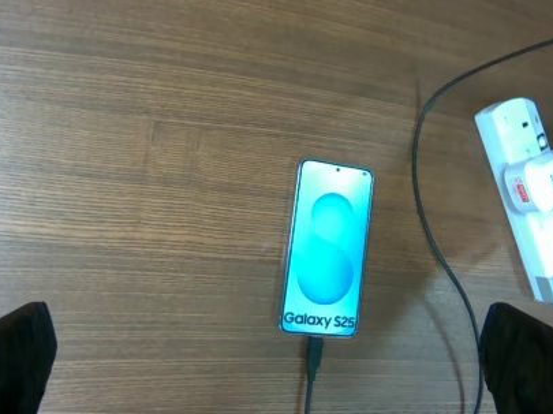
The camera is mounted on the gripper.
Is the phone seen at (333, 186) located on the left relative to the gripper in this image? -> Nope
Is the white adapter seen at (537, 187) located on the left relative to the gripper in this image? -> Nope
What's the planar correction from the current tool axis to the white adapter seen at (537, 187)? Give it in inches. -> Right by 9.5 inches, then down by 4.7 inches
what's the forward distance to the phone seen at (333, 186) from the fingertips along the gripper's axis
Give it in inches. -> 10.7 inches
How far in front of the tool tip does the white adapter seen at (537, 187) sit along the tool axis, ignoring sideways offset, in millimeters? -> 283 millimeters
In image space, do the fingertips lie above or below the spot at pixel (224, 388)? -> Above
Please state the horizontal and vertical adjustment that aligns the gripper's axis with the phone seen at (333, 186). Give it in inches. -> Right by 2.1 inches, then down by 4.4 inches
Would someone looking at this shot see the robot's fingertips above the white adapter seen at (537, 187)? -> Nope
